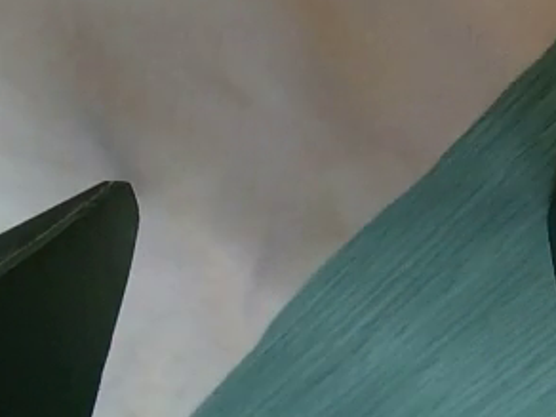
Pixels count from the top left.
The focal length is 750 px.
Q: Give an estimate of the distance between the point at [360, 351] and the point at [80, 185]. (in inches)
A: 3.0
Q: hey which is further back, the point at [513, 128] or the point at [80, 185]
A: point at [80, 185]
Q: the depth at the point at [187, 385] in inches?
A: 7.9
